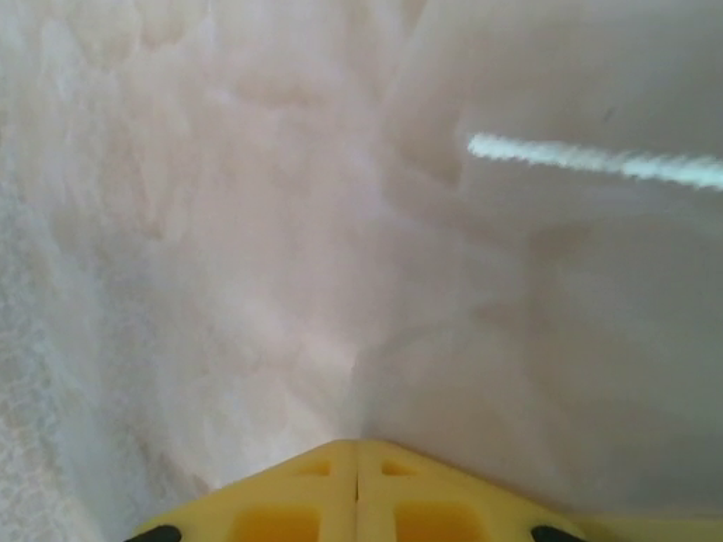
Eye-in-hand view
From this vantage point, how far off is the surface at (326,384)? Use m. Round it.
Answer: 0.10m
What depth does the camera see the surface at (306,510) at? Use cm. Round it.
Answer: 7cm
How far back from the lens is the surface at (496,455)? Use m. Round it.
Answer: 0.08m
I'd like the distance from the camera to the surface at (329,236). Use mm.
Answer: 89mm
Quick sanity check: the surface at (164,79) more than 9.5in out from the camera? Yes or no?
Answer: no
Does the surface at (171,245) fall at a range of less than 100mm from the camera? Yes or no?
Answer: no
